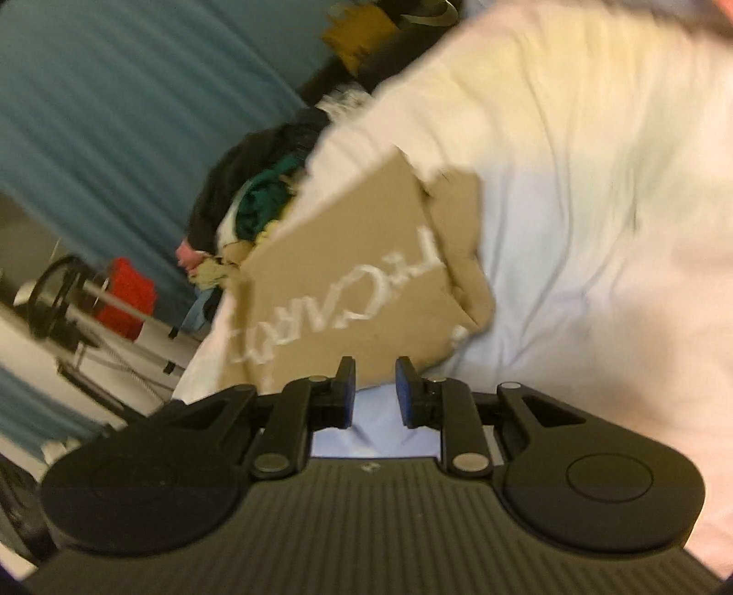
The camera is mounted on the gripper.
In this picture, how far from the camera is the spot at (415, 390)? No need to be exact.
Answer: Looks like 10 cm.
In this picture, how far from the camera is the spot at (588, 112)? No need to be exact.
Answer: Looks like 22 cm.
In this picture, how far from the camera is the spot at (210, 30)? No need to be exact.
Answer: Looks like 102 cm.
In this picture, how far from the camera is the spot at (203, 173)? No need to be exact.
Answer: Looks like 126 cm.
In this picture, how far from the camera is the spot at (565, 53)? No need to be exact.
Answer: Looks like 26 cm.
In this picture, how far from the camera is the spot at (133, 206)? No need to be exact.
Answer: Looks like 114 cm.
